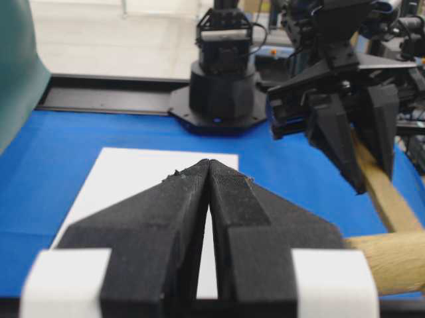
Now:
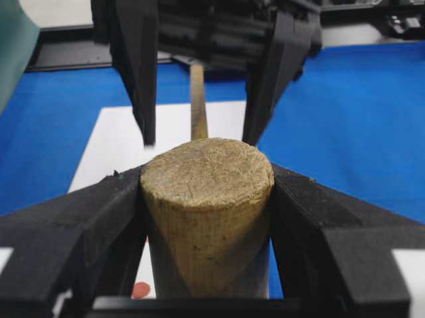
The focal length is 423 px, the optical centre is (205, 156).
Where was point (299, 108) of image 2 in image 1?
[278, 164]
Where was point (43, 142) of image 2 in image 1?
[46, 171]
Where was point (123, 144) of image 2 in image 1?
[120, 180]
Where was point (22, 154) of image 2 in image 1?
[27, 180]
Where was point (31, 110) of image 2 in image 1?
[37, 143]
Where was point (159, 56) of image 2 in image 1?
[159, 109]
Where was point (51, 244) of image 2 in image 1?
on the gripper
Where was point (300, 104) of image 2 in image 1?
[279, 161]
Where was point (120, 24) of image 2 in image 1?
moved
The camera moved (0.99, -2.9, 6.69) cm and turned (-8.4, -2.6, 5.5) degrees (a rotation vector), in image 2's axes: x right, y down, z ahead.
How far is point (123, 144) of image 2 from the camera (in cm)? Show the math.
In image 1: (120, 180)
Lens distortion: small
With the camera's turn undone = (120, 180) rotated by (8.4, 2.6, -5.5) degrees = (139, 125)
Shift in y = 125 - 144 = -19 px
Pixels from centre = 125 - 156 = -31 px
Depth = (focal length × move down - pixels from centre × move ahead) / shift = (423 × (-2.9) - (-31) × 6.69) / (-19) = (-1226.7 - (-207.39)) / (-19) = -1019.31 / (-19) = 53.6 cm
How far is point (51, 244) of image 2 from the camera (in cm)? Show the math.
In image 1: it moves with the camera, so can't triangulate
Estimated depth ≈ 9.0 cm
